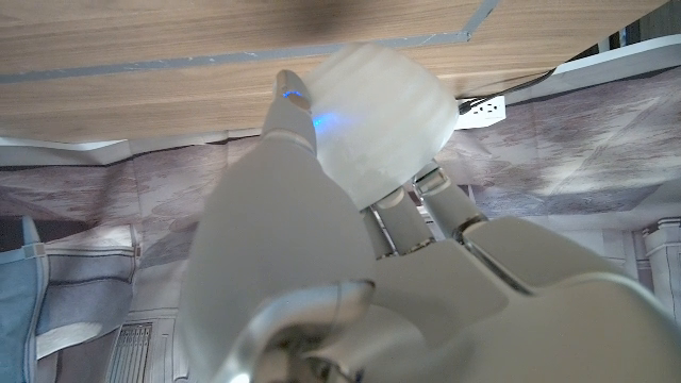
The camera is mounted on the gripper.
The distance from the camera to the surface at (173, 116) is 44.4 cm.
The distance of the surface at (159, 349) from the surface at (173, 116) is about 41.2 cm.
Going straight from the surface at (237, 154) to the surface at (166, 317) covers 33.7 cm.
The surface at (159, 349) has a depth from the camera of 45.6 cm.
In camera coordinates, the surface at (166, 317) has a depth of 47.0 cm.
